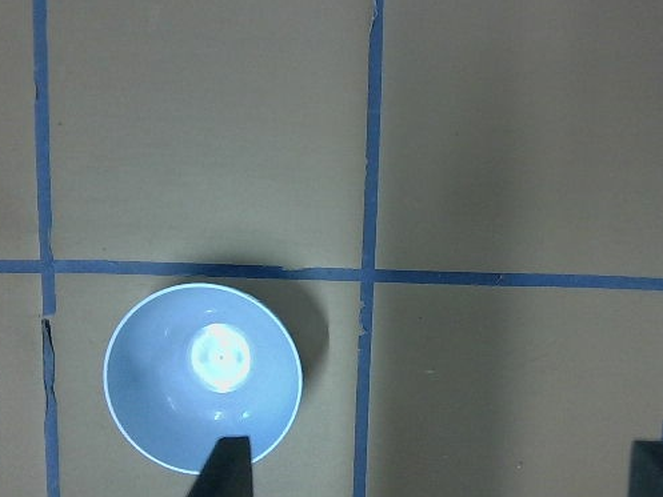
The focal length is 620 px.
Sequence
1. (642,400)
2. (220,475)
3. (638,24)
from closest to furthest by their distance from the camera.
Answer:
(220,475) < (638,24) < (642,400)

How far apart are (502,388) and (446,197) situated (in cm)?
15.5

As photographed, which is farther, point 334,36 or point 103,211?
point 103,211

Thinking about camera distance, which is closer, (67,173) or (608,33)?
(608,33)

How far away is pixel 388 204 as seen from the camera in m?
0.46

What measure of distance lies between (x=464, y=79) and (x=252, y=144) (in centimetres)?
16.2

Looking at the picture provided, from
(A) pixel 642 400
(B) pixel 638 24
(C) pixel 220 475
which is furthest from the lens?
(A) pixel 642 400

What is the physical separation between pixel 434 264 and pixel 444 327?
5.0 centimetres

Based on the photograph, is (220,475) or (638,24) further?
(638,24)

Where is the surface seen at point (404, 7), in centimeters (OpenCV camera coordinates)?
(5.2, -17.1, 44.1)

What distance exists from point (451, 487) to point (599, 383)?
143 mm

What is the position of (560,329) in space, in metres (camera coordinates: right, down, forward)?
(0.176, 0.063, 0.469)

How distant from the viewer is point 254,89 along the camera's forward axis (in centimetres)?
45.7

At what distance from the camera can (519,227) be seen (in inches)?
18.12

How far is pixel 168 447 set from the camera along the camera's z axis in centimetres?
45.6

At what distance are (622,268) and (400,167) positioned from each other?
18.5cm

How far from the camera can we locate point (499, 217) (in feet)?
1.51

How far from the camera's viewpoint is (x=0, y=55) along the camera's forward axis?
1.522ft

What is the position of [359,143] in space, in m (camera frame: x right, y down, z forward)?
(0.021, -0.077, 0.459)

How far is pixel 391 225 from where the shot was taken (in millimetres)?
466

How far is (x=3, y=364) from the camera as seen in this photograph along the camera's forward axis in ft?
1.64

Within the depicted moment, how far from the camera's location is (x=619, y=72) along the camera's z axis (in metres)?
0.44

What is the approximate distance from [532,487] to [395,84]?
0.33 meters
